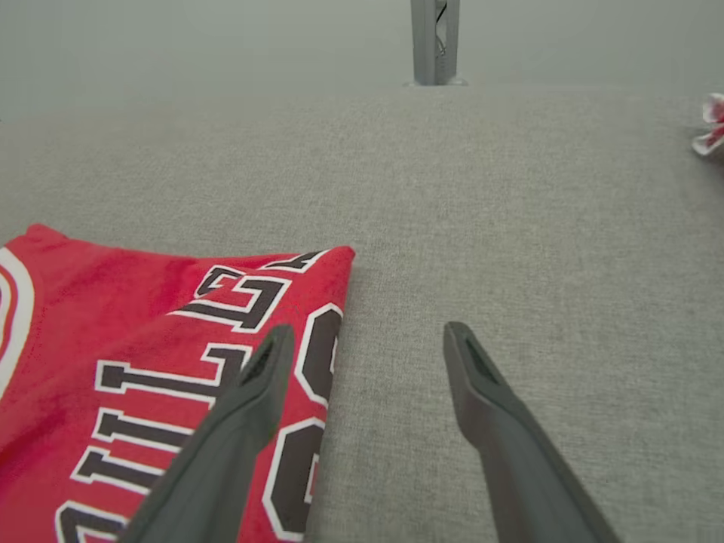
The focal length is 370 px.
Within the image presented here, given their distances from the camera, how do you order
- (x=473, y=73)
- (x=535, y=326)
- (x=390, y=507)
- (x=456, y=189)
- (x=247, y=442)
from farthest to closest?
(x=473, y=73) → (x=456, y=189) → (x=535, y=326) → (x=390, y=507) → (x=247, y=442)

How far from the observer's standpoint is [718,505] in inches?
4.68

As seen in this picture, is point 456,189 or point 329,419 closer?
point 329,419

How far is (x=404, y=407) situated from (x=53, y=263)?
7.73 inches

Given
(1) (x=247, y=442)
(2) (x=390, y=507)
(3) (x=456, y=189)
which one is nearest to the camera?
(1) (x=247, y=442)

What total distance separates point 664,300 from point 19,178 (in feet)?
1.609

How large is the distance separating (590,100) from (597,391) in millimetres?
239

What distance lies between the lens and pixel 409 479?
13.7cm

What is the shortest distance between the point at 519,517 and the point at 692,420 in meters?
0.123

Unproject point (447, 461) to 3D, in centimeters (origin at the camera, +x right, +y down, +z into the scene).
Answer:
(3.2, 7.1, 13.8)

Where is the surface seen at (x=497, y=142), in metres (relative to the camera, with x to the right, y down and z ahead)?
(0.093, -0.088, 0.252)

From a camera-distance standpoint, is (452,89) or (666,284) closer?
(666,284)

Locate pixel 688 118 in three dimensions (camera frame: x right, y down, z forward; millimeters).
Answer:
(227, -107, 248)

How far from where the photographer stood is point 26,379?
0.155 meters

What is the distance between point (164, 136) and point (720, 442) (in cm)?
41.4

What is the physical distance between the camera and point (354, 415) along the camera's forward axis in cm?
15.2

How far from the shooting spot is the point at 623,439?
0.441 ft

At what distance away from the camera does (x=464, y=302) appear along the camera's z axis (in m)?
0.174

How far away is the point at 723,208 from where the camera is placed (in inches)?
7.52

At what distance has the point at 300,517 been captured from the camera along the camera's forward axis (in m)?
0.119

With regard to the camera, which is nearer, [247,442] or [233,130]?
[247,442]

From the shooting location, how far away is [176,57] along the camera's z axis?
0.621m

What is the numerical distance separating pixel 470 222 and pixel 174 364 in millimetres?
159
